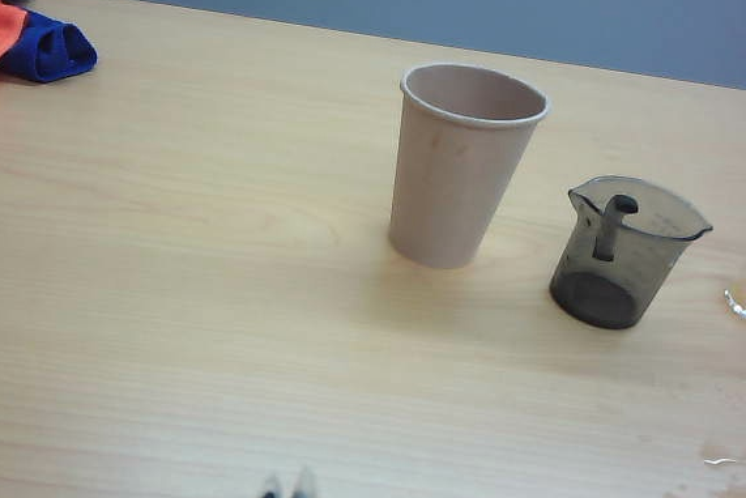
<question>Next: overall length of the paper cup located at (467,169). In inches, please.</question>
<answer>close to 4.3 in</answer>
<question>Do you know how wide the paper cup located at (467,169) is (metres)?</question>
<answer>Maybe 0.062 m.</answer>
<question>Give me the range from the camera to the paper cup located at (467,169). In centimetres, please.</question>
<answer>Estimated at 29.0 cm.</answer>
